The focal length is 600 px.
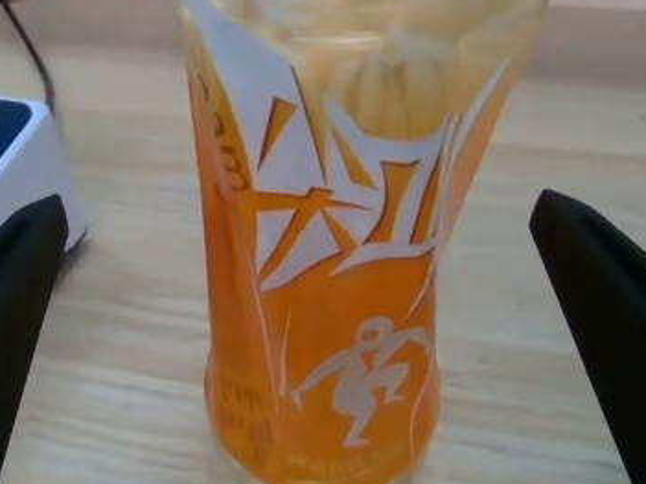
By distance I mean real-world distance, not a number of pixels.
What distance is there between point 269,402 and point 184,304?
11.3 cm

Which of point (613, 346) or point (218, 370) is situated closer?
point (613, 346)

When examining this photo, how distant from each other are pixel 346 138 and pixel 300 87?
11 millimetres

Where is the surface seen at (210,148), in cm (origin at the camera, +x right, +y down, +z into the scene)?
(-1.9, -1.6, 10.1)

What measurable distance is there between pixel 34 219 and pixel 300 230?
4.9 cm

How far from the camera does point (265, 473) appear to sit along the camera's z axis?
168mm

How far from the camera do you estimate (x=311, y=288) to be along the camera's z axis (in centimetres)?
11.3

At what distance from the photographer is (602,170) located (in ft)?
1.074

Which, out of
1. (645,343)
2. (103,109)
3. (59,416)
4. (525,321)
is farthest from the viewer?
(103,109)

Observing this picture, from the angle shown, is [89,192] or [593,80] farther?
[593,80]

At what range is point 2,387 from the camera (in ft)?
0.285

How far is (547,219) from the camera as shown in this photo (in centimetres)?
12.4

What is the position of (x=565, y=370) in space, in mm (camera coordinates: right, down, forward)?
(88, 47, 232)

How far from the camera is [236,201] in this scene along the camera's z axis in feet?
0.341

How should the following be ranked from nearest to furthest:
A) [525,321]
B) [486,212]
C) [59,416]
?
[59,416]
[525,321]
[486,212]

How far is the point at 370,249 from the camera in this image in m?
0.106

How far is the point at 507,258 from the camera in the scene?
27.5 cm

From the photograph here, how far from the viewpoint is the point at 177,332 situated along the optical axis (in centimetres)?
23.8

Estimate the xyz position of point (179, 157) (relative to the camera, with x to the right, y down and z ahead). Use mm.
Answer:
(-79, -46, 324)

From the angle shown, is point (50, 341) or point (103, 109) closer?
point (50, 341)

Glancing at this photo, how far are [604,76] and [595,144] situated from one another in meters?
0.082

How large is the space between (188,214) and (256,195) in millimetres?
199

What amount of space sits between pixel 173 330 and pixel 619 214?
0.214m
